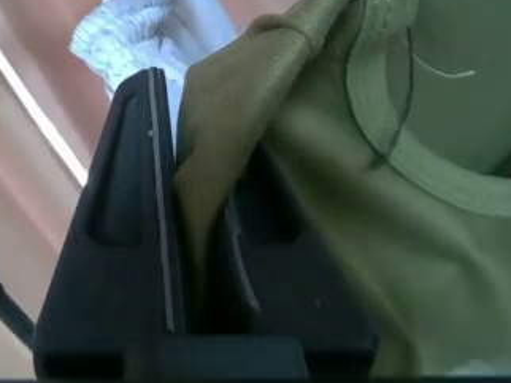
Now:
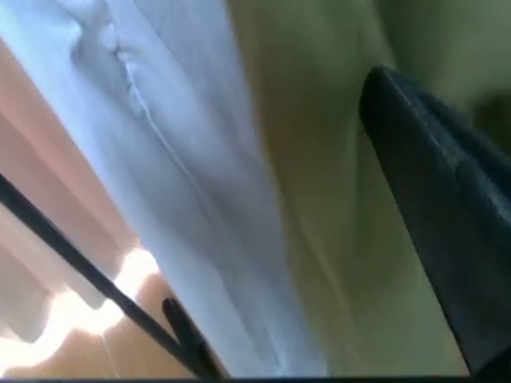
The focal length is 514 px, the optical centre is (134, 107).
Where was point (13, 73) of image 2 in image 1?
[48, 187]
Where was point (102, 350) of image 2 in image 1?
out of view
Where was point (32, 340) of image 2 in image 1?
out of view
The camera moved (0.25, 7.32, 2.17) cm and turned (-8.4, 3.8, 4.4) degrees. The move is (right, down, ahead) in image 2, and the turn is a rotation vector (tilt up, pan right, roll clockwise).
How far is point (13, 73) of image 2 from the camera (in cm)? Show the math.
Match in image 1: (48, 187)
Lens distortion: small
With the camera's turn undone = (48, 187) rotated by (8.4, -3.8, -4.4) degrees = (17, 119)
Shift in y = 119 - 73 = 46 px
Pixels from centre = 119 - 107 = 12 px
Depth = (focal length · move down - pixels from centre · move ahead) / shift = (514 · 7.32 - 12 · 2.17) / 46 = (3762.48 - 26.04) / 46 = 3736.44 / 46 = 81.2 cm
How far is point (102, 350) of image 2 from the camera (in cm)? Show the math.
Match in image 1: out of view, so can't triangulate
Estimated depth ≈ 116.1 cm
